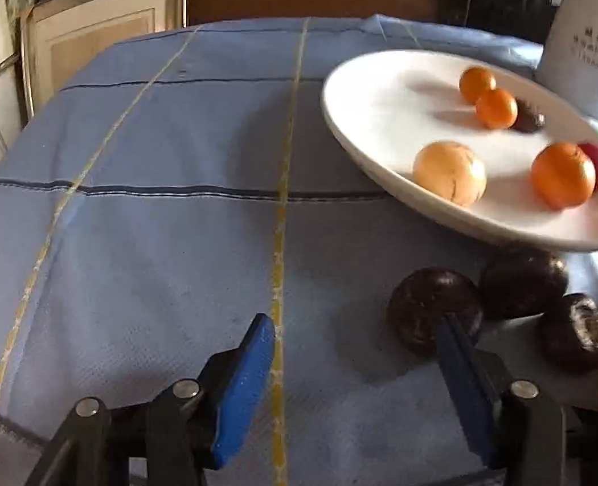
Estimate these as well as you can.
Say which is more distant from the camera: the blue checked cloth seen at 160,231 or the dark passion fruit seen at 430,309.
blue checked cloth

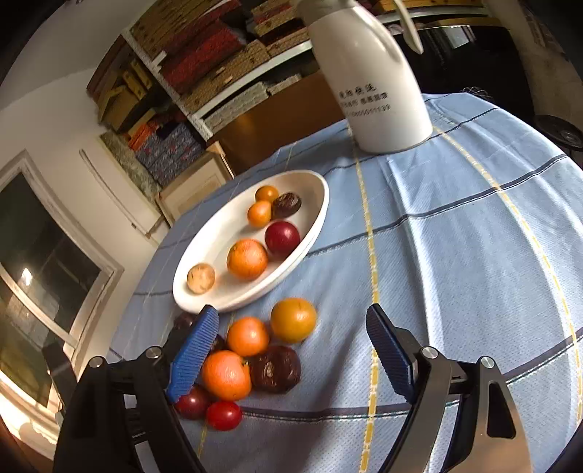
Say which is more distant from the camera: the white oval dish seen at 204,295 or the surface at 241,220.
surface at 241,220

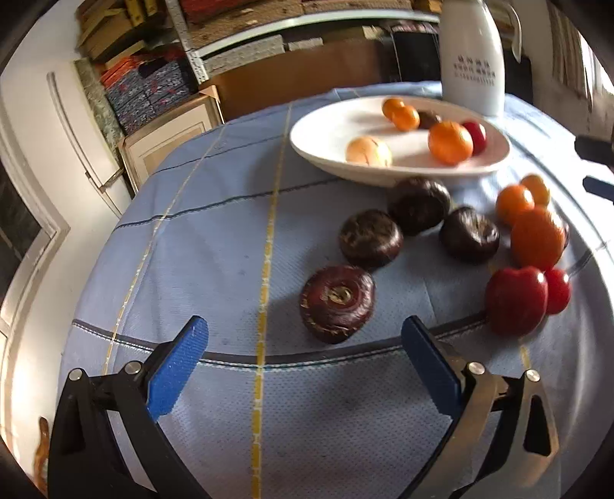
Say which is more distant from the camera: the surface at 265,245 or the surface at 327,328.
surface at 265,245

